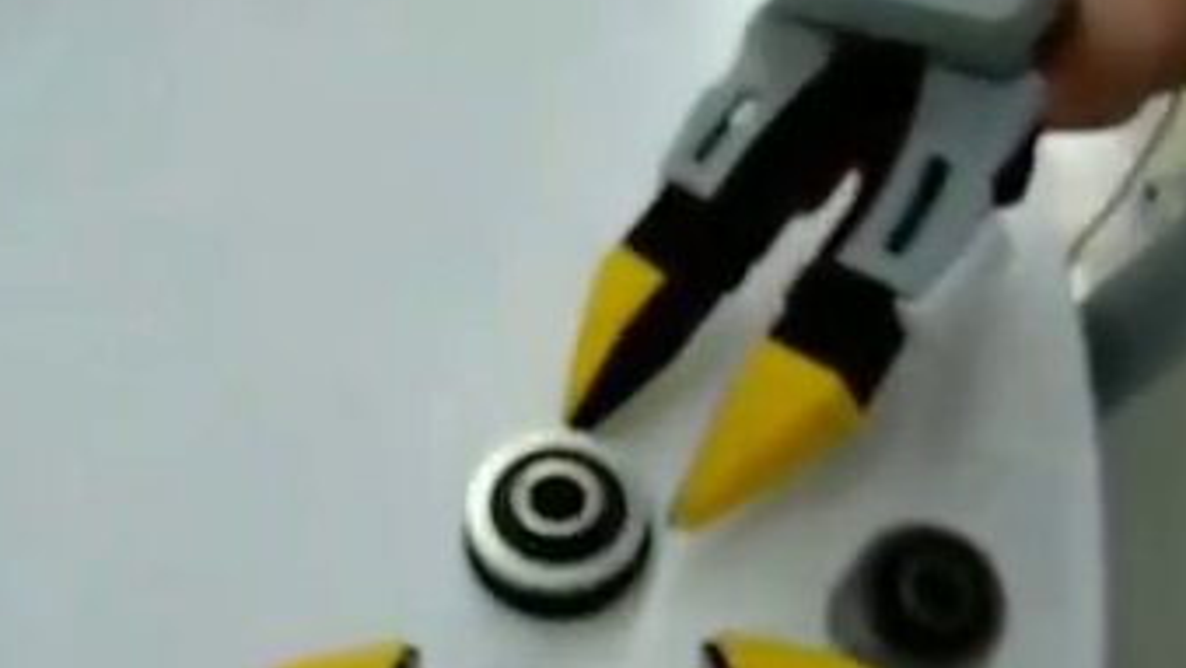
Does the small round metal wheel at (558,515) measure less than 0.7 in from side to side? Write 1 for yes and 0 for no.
0
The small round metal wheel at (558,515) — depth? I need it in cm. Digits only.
16.1
